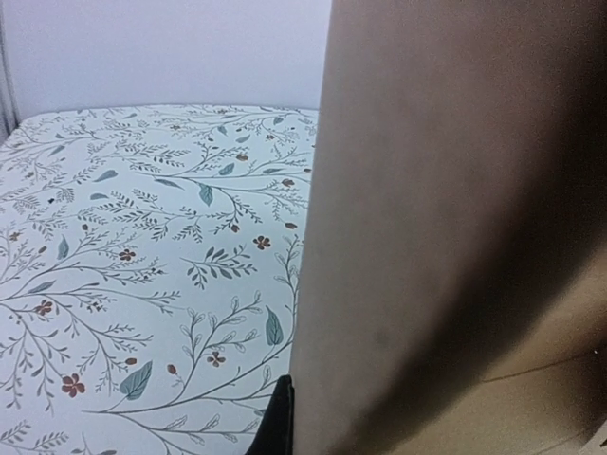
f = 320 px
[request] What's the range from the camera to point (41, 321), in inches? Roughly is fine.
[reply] 8 in.
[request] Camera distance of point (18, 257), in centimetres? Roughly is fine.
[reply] 23 cm.
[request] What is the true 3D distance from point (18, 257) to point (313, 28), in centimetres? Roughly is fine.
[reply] 52 cm.
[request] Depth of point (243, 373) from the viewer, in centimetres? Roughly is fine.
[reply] 21 cm.
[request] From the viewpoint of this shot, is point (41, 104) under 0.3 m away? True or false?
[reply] False.
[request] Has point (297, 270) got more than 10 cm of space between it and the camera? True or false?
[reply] True.
